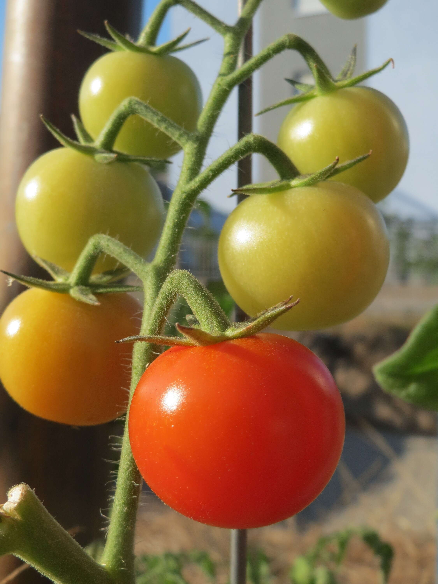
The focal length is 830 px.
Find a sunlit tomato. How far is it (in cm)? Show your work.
Pixel: (237, 430)
Edge pixels: (131, 437), (343, 423)
Span in the image = √((343 - 131)² + (437 - 423)²) = 212 px
Actual span ≈ 2.9 cm
Depth = focal length · actual span / span in the image = 830 · 2.9 / 212 = 11.4 cm
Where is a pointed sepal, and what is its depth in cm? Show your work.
Pixel: (159, 340)
Edge pixels: (116, 340), (196, 345)
Span in the image = √((196 - 116)² + (345 - 340)²) = 80 px
Actual span ≈ 1.1 cm
Depth = focal length · actual span / span in the image = 830 · 1.1 / 80 = 11.4 cm
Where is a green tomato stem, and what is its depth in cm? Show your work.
Pixel: (110, 250)
Edge pixels: (76, 263), (140, 256)
Span in the image = √((140 - 76)² + (263 - 256)²) = 64 px
Actual span ≈ 1.1 cm
Depth = focal length · actual span / span in the image = 830 · 1.1 / 64 = 14.3 cm
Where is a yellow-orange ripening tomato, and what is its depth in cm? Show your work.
Pixel: (305, 253)
Edge pixels: (219, 258), (388, 250)
Span in the image = √((388 - 219)² + (258 - 250)²) = 169 px
Actual span ≈ 2.7 cm
Depth = focal length · actual span / span in the image = 830 · 2.7 / 169 = 13.3 cm
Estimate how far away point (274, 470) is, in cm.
11.0
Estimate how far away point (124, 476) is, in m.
0.127
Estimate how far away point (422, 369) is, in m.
0.119
